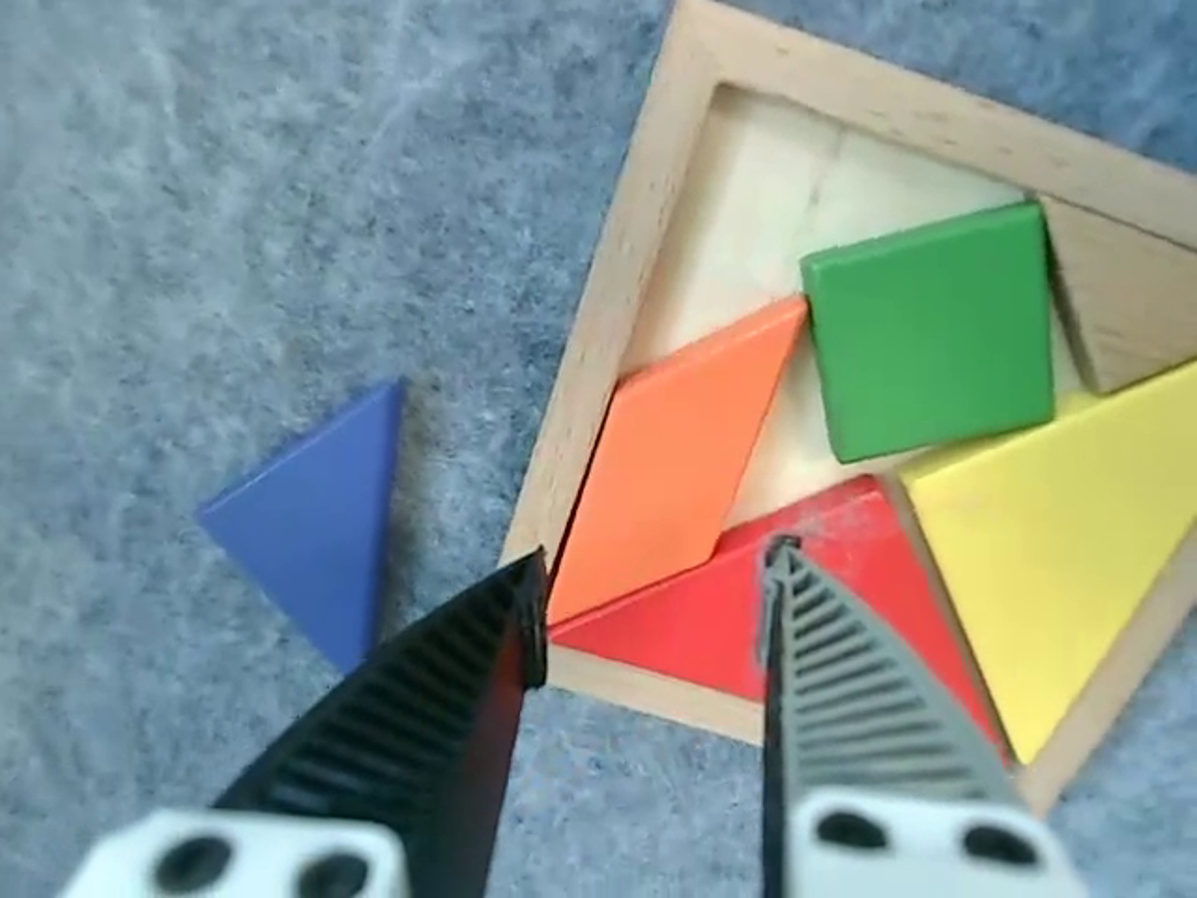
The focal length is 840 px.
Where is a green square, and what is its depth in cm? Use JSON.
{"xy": [934, 328], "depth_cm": 13.3}
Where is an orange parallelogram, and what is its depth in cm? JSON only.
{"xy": [674, 459], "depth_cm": 14.4}
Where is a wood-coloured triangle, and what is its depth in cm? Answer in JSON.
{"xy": [1123, 302], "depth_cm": 13.2}
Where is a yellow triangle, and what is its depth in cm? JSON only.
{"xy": [1057, 550], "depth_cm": 14.6}
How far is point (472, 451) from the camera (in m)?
0.157
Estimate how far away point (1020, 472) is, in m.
0.141
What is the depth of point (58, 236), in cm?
14.6
